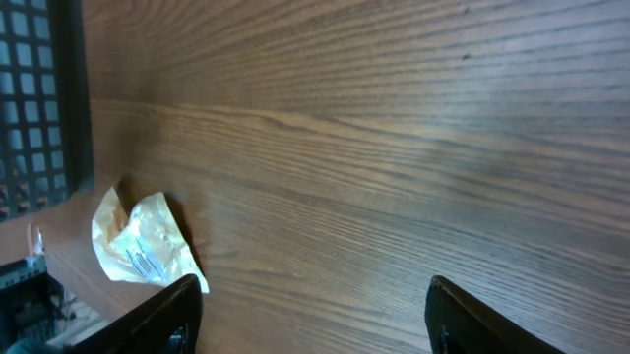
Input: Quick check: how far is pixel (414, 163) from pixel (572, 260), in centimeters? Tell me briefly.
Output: Close to 11.4 cm.
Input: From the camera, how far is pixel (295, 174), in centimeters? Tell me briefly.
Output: That's 30.3 cm.
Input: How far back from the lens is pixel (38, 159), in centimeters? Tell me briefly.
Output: 45.1 cm or so.
